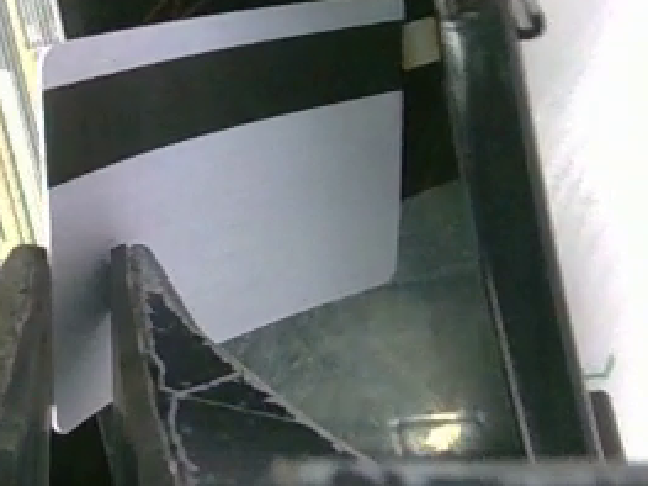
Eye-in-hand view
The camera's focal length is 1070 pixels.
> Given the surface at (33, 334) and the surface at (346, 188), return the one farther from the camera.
The surface at (346, 188).
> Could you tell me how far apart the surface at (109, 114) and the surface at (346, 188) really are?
About 2.5 inches.
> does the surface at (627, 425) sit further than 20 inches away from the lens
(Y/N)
N.
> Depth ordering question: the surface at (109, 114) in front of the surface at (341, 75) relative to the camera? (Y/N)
Y.
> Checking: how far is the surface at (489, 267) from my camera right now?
About 6.2 inches.
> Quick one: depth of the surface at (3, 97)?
About 6.5 inches.
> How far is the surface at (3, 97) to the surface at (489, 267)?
About 3.1 inches.
